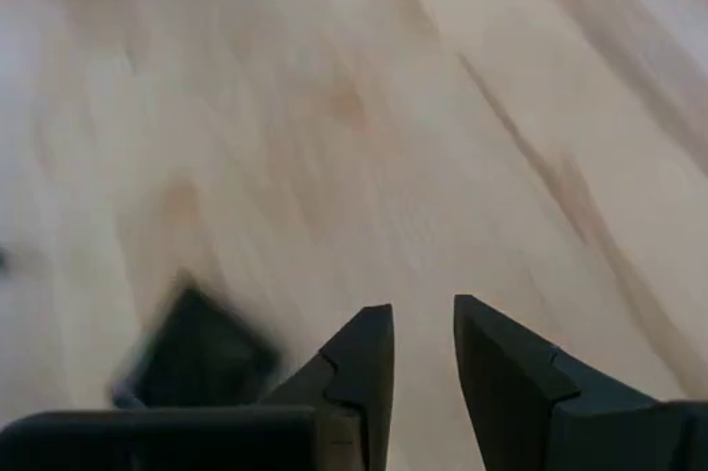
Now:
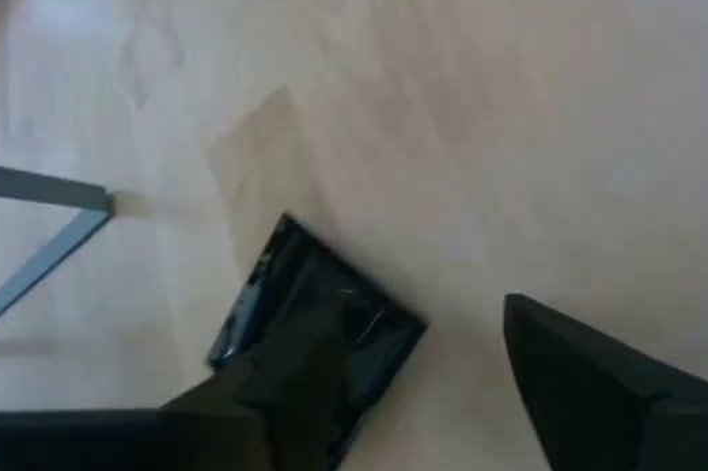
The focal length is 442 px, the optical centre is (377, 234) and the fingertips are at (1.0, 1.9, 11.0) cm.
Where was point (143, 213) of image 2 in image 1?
[39, 272]
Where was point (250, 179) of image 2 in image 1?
[157, 250]
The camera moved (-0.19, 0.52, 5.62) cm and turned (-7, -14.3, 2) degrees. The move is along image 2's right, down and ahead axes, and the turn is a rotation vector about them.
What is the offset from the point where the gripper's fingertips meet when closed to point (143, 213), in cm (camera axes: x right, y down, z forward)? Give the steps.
Match in image 1: (39, 272)
Lens distortion: small
Without the rotation = (39, 272) rotated by (7, 14.3, -2) degrees = (190, 225)
Disparity in x = 190 - 143 = 47 px
Pixels from centre = 190 - 377 = -187 px
Depth = (focal length * move right - pixels from centre * move ahead) / disparity = (442 * (-0.19) - (-187) * 5.62) / 47 = (-83.98 - (-1050.94)) / 47 = 966.96 / 47 = 20.6 cm
Right of the camera = (x - centre x) * depth / focal length = (143 - 377) * 20.6 / 442 = -10.9 cm
Down from the camera = (y - centre y) * depth / focal length = (213 - 234) * 20.6 / 442 = -1.0 cm
From the fingertips = (right, down, depth) - fingertips = (-10.9, -1.0, 20.6) - (1.0, 1.9, 11.0) = (-11.9, -2.9, 9.6) cm
Between the fingers? no
